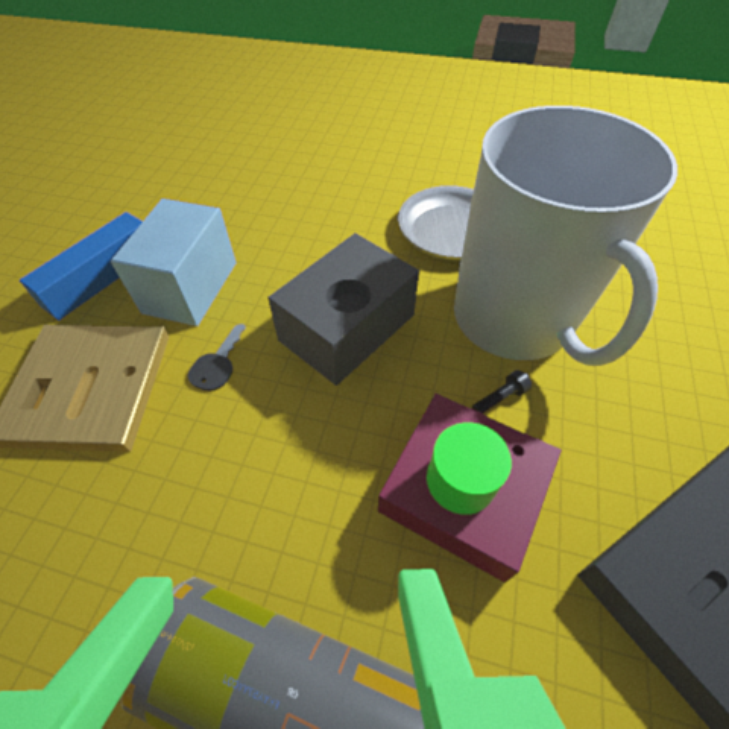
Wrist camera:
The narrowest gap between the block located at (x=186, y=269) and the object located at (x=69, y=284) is 2 centimeters.
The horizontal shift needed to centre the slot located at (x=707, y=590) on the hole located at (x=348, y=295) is 23 centimeters.
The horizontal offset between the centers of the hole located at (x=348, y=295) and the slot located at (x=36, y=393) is 20 centimeters.
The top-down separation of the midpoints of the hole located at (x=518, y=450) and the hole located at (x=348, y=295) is 13 centimeters.
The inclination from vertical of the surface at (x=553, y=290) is 2°.
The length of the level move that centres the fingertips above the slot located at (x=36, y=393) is 22 centimeters.
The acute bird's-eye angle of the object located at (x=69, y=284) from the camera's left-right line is 54°.
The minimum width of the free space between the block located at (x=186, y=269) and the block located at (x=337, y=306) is 6 centimeters.
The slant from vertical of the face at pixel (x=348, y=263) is 90°.
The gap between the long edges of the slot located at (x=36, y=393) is 1 centimeter.
